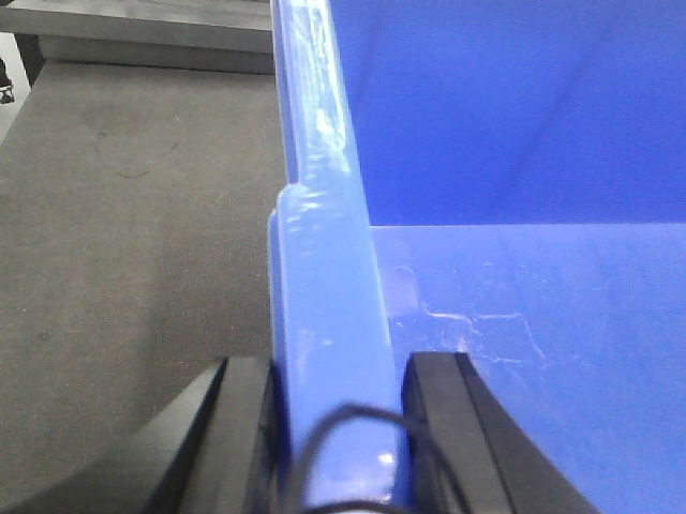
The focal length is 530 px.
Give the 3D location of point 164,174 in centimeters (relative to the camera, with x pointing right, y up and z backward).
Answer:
(-21.0, 7.7, -67.4)

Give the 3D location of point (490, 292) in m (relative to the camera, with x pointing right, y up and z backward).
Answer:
(0.099, -0.036, -0.326)

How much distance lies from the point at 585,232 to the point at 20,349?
0.473m

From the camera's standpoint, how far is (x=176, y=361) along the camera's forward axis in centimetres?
48.4

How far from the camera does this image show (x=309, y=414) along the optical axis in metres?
0.092

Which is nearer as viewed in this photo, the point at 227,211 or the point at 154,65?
the point at 227,211

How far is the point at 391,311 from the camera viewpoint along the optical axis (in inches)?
12.10

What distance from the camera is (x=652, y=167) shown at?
320 millimetres

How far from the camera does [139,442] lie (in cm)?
7.6

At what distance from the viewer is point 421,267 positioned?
13.02 inches

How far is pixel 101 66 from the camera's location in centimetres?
82.8

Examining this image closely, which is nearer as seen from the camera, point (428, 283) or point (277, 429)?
point (277, 429)

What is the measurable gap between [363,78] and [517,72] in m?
0.074

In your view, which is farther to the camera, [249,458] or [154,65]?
[154,65]

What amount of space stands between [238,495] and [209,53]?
0.847 meters

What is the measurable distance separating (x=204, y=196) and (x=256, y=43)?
1.015 feet

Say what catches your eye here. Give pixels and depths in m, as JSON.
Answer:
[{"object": "flat grey metal ledge", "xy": [138, 29], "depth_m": 0.792}]

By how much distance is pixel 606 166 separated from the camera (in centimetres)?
31.5
